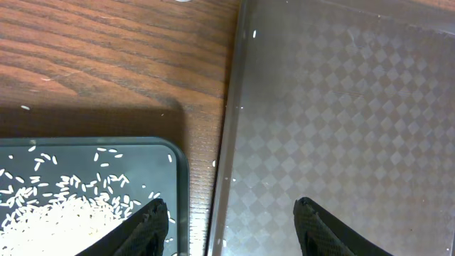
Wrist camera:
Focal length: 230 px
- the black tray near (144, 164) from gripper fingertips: 12.6 cm
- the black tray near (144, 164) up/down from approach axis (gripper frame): down 4.3 cm
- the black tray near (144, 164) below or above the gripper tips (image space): above
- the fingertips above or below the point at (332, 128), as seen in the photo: below
